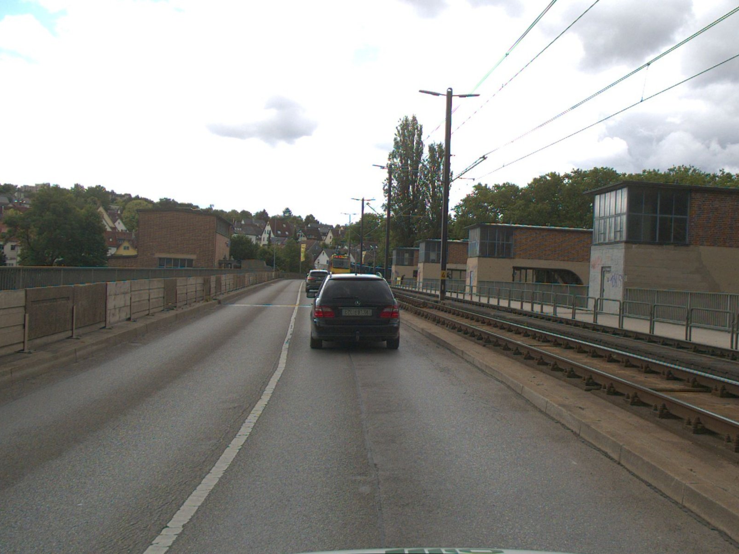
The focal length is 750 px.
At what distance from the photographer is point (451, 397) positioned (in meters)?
9.24

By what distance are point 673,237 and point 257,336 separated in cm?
2280

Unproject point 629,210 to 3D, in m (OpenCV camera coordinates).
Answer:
(12.30, -3.01, 34.73)

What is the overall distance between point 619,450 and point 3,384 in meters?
7.41

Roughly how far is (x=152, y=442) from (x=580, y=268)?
55538 mm

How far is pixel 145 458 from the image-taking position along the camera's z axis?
6386mm

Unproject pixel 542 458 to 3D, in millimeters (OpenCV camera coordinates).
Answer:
(1478, 1482, 6334)

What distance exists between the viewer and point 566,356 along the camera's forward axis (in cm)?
1355

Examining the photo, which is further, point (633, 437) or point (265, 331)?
point (265, 331)

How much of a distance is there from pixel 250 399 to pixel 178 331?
943 cm

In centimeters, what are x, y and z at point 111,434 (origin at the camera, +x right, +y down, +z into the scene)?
(-244, 142, 719)

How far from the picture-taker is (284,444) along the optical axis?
6.79 m

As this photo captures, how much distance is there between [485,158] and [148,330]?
21775 mm

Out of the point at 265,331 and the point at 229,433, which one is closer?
the point at 229,433

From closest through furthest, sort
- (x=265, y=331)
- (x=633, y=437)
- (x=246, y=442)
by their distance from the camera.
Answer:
1. (x=633, y=437)
2. (x=246, y=442)
3. (x=265, y=331)

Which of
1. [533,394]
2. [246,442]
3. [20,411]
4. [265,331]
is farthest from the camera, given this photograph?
[265,331]

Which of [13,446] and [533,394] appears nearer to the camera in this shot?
[13,446]

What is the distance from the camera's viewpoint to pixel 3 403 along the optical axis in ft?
28.6

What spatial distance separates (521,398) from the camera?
30.1 ft

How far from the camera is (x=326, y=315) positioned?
44.9 ft

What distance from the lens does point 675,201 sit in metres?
35.2

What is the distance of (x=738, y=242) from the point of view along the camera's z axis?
1246 inches

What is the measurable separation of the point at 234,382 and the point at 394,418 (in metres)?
3.37
